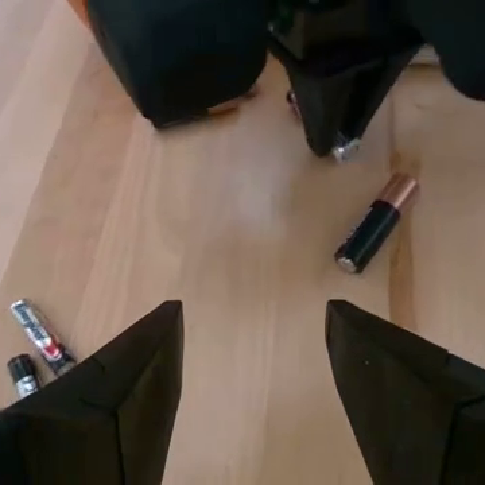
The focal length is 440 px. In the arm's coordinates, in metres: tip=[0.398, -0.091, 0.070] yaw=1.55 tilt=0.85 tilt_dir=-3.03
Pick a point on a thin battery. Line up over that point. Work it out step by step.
Thin battery: at (57, 356)
Going straight down, the gripper lands at: (275, 382)
Gap right in the image: about -0.093 m
Gap up in the image: about 0.013 m
Image right, in the arm's axes = (cos(yaw), sin(yaw)) = (cos(1.55), sin(1.55)) = (0.021, 1.000)
Image up, in the arm's axes = (-sin(yaw), cos(yaw)) = (-1.000, 0.021)
Move = gap right * image right + gap up * image up = -0.093 * (0.021, 1.000) + 0.013 * (-1.000, 0.021) = (-0.015, -0.093) m
Goal = tip + move = (0.398, -0.091) + (-0.015, -0.093) = (0.383, -0.184) m
Distance to move = sqrt((-0.015)^2 + (-0.093)^2) = 0.094 m
Lined up to begin with (within 0.02 m)? 0.094 >= 0.02, so no
